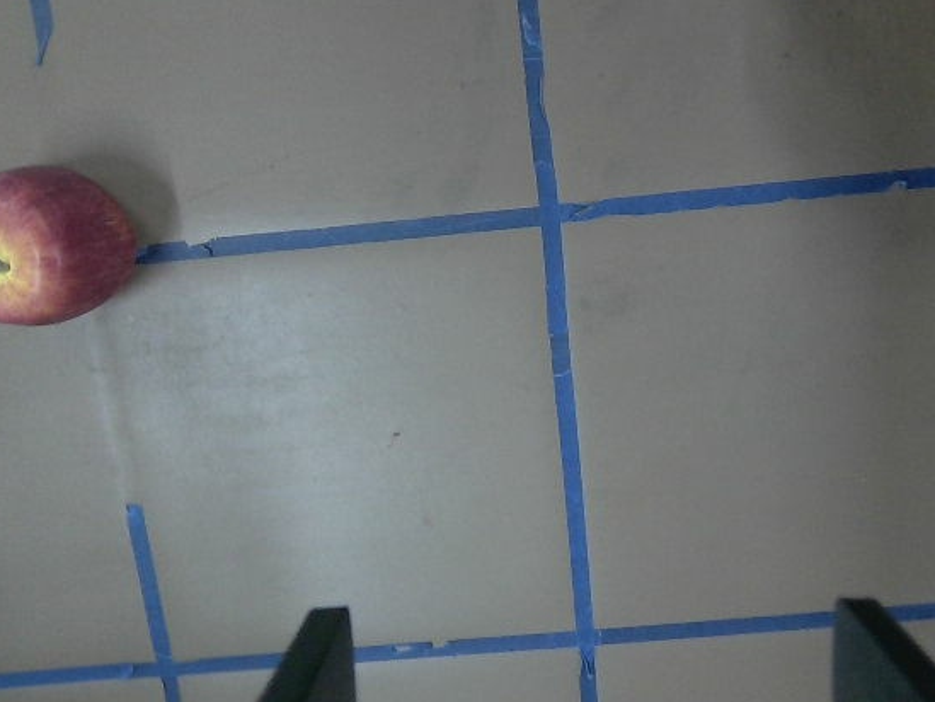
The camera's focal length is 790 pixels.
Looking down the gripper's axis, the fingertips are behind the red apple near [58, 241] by 20.2 centimeters.
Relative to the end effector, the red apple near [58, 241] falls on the left.
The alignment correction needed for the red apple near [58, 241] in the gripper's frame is 22.3 centimeters to the left and 7.8 centimeters up.
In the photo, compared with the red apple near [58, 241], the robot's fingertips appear lower.
